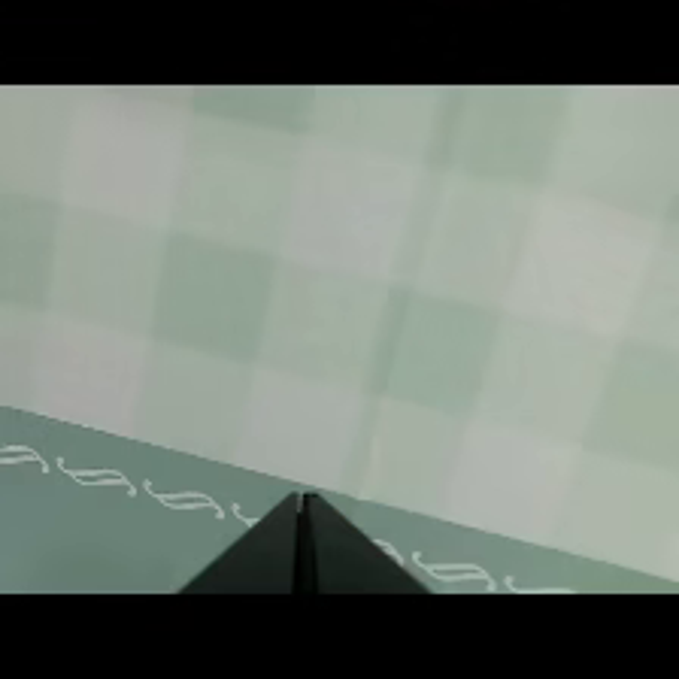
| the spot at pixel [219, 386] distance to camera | 10 in |
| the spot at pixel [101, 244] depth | 10 in |
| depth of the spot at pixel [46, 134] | 10 in |
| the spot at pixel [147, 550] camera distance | 11 in |
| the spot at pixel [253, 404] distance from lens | 10 in |
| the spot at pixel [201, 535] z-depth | 11 in |
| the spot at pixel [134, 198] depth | 10 in |
